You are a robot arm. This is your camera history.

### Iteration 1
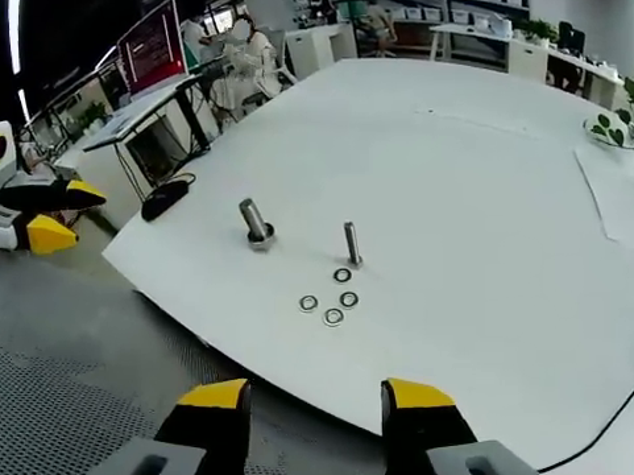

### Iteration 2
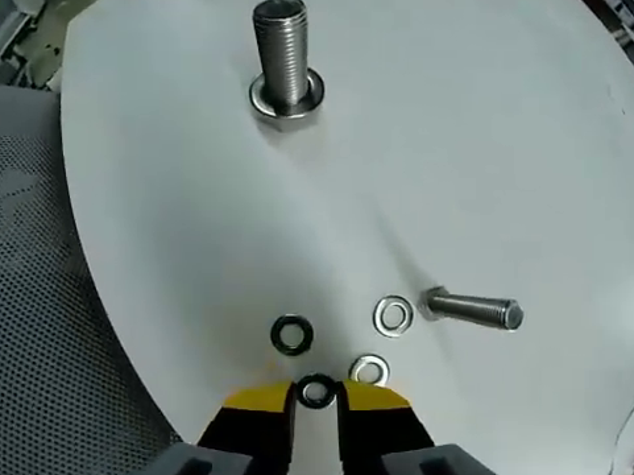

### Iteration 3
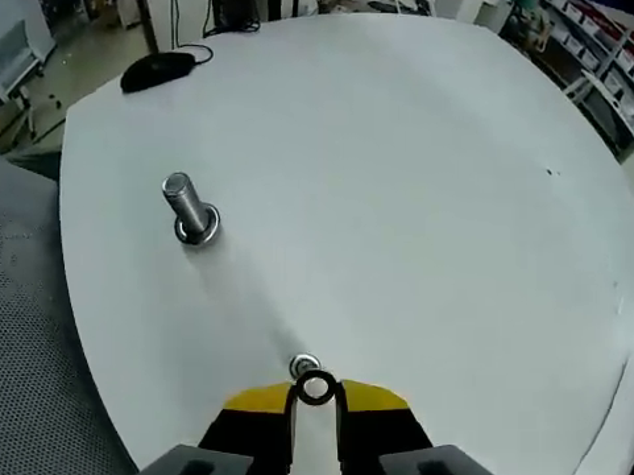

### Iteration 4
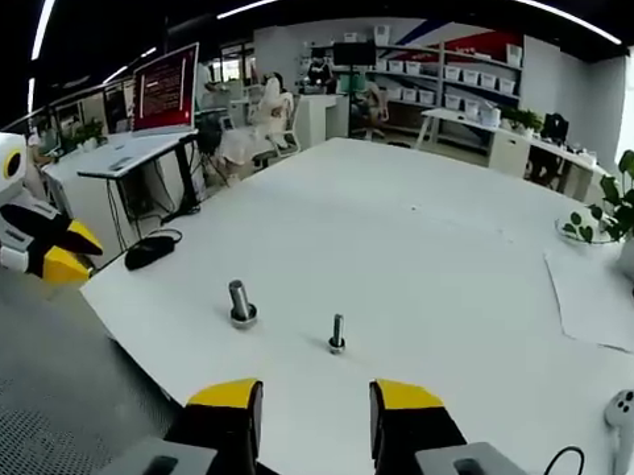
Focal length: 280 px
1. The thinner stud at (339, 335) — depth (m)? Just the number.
0.303
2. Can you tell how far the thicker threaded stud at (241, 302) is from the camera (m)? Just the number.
0.331
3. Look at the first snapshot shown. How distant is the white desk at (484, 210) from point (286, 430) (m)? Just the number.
0.342
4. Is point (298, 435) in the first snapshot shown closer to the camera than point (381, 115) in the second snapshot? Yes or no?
no
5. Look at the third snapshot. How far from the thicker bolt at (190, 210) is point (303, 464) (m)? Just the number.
0.191
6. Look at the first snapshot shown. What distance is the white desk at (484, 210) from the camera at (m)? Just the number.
0.319
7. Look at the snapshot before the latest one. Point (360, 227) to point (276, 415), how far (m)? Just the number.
0.172
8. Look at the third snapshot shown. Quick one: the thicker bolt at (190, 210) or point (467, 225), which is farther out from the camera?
point (467, 225)
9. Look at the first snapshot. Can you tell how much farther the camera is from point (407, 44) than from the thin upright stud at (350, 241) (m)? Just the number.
3.701
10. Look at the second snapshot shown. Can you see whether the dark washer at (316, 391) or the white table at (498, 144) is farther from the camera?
white table
